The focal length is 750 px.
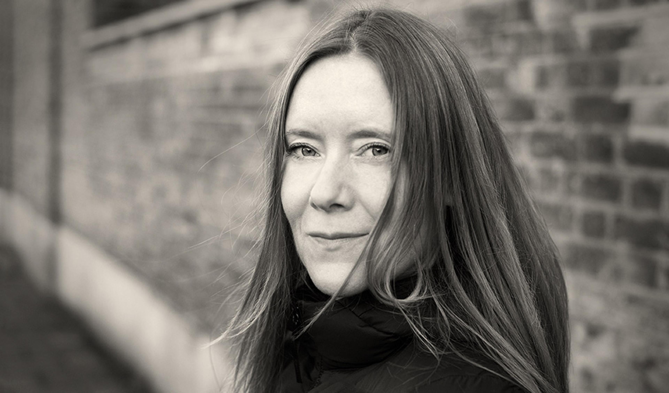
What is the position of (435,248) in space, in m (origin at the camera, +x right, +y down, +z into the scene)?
(0.19, 0.10, 1.39)

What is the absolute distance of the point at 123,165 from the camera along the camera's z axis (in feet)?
22.5

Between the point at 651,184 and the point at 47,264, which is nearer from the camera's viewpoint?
the point at 651,184

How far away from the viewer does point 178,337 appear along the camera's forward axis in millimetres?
5316

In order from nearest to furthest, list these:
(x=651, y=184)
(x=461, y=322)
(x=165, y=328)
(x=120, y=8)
(x=461, y=322)
(x=651, y=184)
(x=165, y=328)
(x=120, y=8)

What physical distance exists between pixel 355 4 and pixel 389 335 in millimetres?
1505

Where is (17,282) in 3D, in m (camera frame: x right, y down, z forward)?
(-4.13, 1.12, 9.75)

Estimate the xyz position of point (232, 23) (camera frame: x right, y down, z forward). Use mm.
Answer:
(-629, -1069, 4617)

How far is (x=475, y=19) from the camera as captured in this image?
2.68 m

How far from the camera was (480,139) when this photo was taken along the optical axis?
4.83 feet

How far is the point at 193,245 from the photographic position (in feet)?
16.6

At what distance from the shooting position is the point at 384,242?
1.35 m

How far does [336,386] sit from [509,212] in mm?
522

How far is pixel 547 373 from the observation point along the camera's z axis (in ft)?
4.72

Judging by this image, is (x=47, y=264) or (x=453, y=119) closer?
(x=453, y=119)

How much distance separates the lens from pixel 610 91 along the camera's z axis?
219 cm

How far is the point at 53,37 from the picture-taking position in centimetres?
904

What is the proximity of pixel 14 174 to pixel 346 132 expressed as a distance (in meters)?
11.8

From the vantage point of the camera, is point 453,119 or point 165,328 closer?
point 453,119

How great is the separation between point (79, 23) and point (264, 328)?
7.24 metres

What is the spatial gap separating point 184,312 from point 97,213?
2.83 metres

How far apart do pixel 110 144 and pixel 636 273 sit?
6016 mm

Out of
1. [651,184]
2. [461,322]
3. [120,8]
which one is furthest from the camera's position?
[120,8]
